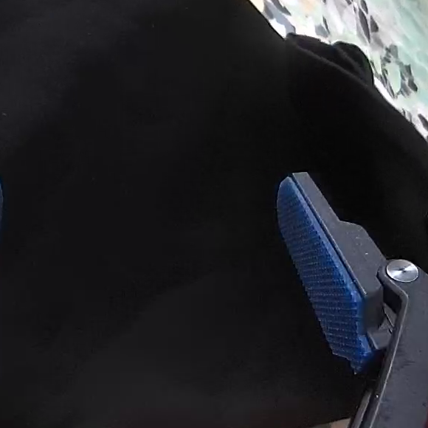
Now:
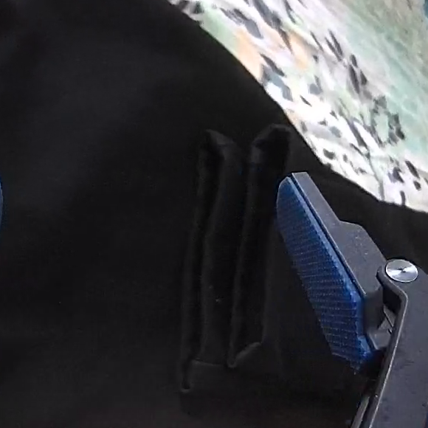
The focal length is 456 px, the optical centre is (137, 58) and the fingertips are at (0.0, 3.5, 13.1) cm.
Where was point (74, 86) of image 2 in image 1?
[40, 11]
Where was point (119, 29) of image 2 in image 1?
out of view
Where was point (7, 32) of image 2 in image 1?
out of view
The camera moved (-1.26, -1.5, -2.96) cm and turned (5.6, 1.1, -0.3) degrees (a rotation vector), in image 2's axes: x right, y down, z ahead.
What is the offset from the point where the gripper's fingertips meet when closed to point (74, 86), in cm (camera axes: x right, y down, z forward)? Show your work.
Match in image 1: (40, 11)
Lens distortion: small
Corrected for the turn = (40, 11) rotated by (-5.6, -1.1, 0.3) degrees = (31, 55)
Parallax in x = 31 - 74 = -43 px
Pixels from centre = 31 - 137 = -106 px
Depth = (focal length × move right - pixels from centre × move ahead) / parallax = (456 × (-1.26) - (-106) × (-2.96)) / (-43) = (-574.56 - 313.76) / (-43) = -888.32 / (-43) = 20.7 cm
Right of the camera = (x - centre x) × depth / focal length = (74 - 137) × 20.7 / 456 = -2.9 cm
Down from the camera = (y - centre y) × depth / focal length = (86 - 58) × 20.7 / 456 = 1.3 cm
From the fingertips = (right, down, depth) - fingertips = (-2.9, 1.3, 20.7) - (0.0, 3.5, 13.1) = (-2.9, -2.2, 7.6) cm
Between the fingers? no
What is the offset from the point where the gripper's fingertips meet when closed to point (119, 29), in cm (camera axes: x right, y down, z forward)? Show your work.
Match in image 1: out of view, so can't triangulate
Depth ≈ 23.0 cm
Right of the camera = (x - centre x) × depth / focal length = (119 - 137) × 23.0 / 456 = -0.9 cm
Down from the camera = (y - centre y) × depth / focal length = (29 - 58) × 23.0 / 456 = -1.5 cm
From the fingertips = (right, down, depth) - fingertips = (-0.9, -1.5, 23.0) - (0.0, 3.5, 13.1) = (-0.9, -5.0, 9.9) cm
Between the fingers? no
